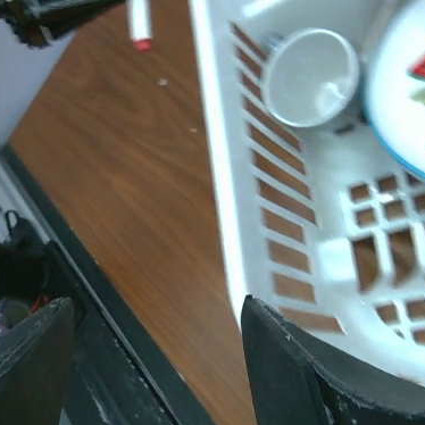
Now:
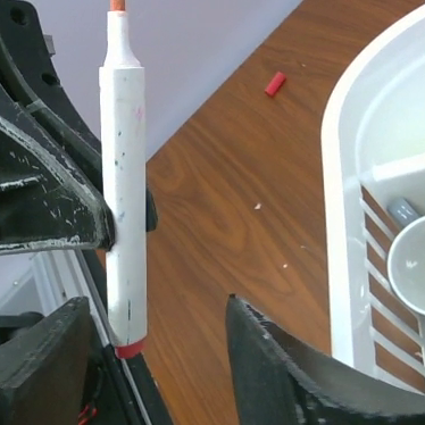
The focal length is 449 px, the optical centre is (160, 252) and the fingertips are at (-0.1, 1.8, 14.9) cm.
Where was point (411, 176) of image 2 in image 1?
[277, 7]
